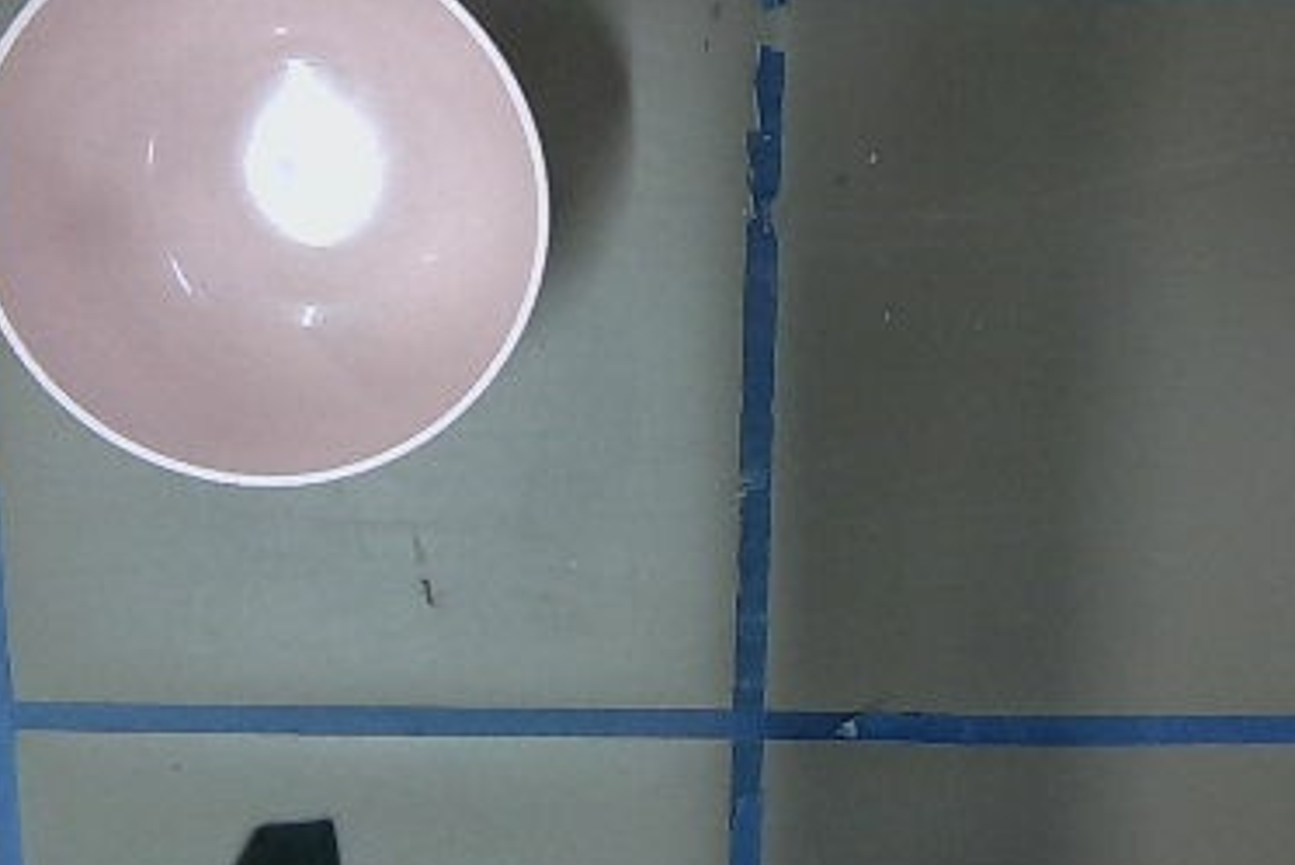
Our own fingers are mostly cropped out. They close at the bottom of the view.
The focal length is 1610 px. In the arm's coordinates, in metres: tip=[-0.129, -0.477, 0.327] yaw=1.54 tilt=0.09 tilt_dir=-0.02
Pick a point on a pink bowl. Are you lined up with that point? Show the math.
Pink bowl: pixel (258, 185)
Where the gripper would land: (736, 252)
Error right in the image ≈ -0.141 m
Error up in the image ≈ 0.023 m
Image right, in the arm's axes = (cos(yaw), sin(yaw)) = (cos(1.54), sin(1.54)) = (0.031, 1.000)
Image up, in the arm's axes = (-sin(yaw), cos(yaw)) = (-1.000, 0.031)
Move = error right × image right + error up × image up = -0.141 × (0.031, 1.000) + 0.023 × (-1.000, 0.031) = (-0.027, -0.140) m
Target = tip + move = (-0.129, -0.477) + (-0.027, -0.140) = (-0.156, -0.617) m
Length of the move = √((-0.027)² + (-0.140)²) = 0.143 m
Lined up (within 0.02 m)? 0.143 ≥ 0.02, so no
